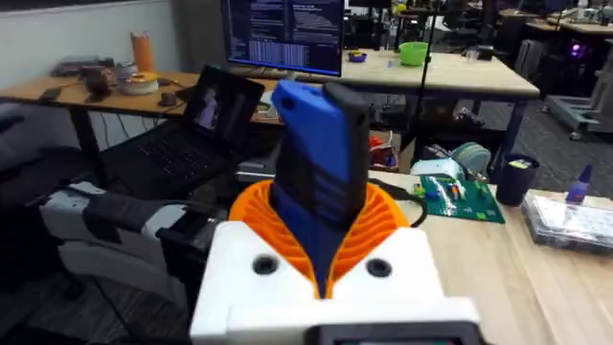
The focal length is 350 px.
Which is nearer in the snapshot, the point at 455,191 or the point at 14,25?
the point at 455,191

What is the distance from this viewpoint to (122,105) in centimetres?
163.9

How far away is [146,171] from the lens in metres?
0.90

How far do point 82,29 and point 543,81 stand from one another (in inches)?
208.75

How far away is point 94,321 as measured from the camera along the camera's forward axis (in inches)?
59.50

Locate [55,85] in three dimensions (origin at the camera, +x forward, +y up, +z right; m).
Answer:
(1.928, 0.453, -1.409)

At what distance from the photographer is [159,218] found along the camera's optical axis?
15.22 inches

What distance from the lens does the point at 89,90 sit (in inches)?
72.46

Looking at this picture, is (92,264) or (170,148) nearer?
(92,264)

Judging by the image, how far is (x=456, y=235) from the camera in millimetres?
689

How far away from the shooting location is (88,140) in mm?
2405

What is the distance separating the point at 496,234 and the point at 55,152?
6.490 ft

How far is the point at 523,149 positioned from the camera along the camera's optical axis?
10.382 ft

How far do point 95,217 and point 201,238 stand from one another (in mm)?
135

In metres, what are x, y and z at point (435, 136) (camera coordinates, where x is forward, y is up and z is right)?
(2.311, 0.207, 0.822)

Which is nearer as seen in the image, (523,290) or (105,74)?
(523,290)

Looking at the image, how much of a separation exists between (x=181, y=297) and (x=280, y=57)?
136.3 centimetres

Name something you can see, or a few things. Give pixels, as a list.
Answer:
- barrel (321, 144)
